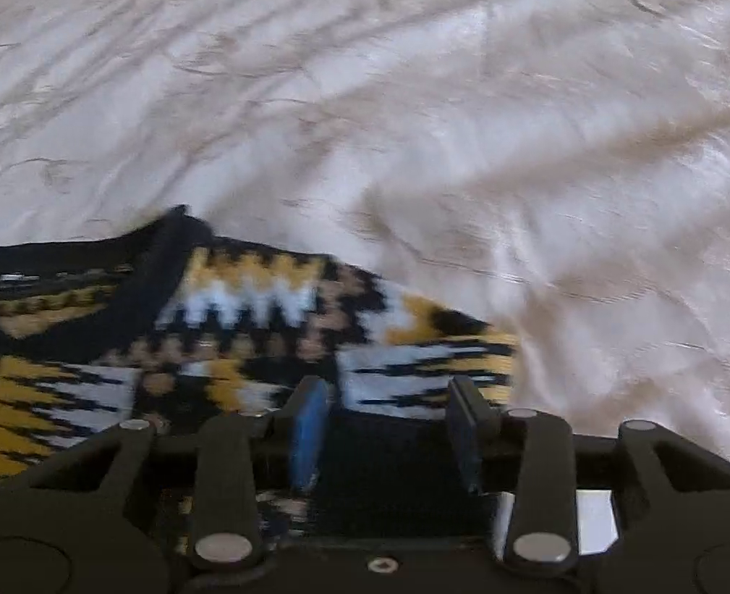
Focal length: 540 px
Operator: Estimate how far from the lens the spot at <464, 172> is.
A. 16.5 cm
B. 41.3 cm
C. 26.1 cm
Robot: C
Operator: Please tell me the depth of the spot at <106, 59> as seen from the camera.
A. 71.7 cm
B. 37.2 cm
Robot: B
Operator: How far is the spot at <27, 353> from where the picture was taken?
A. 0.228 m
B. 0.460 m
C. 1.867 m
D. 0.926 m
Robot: A
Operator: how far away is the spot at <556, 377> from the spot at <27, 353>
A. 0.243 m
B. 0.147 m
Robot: A
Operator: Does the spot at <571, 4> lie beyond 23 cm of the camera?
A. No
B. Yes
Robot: B
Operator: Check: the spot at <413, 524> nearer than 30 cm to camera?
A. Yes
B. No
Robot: A
